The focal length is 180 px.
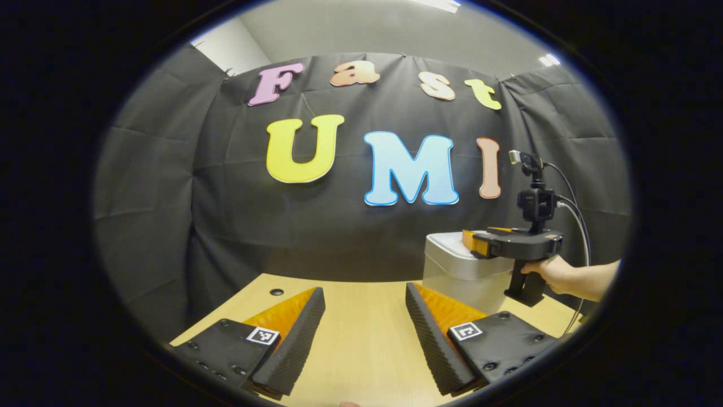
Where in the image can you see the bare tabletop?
[361, 339]

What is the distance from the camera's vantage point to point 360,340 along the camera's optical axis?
0.380 meters

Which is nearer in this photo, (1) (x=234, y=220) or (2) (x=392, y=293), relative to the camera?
(2) (x=392, y=293)

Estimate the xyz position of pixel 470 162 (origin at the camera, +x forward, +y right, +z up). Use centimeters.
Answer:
(75.5, 55.6, 26.8)

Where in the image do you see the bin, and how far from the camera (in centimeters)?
[457,271], 29.5 centimeters

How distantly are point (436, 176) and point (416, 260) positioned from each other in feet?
1.461

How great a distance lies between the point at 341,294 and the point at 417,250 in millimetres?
396

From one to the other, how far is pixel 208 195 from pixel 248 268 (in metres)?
0.527

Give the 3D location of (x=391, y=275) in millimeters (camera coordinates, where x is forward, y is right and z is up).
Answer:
(775, 147, -342)

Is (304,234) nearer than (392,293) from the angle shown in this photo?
No

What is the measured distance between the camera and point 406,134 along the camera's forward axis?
2.459ft

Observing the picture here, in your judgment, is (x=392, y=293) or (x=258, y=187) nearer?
(x=392, y=293)

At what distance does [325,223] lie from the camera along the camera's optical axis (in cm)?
76.7

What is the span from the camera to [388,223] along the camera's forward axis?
763 mm

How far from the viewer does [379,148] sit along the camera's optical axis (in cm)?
73.7

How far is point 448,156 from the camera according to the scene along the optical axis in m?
0.740

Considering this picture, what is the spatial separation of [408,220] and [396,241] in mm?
114

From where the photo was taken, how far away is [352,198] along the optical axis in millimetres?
760

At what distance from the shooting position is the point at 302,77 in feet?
2.437
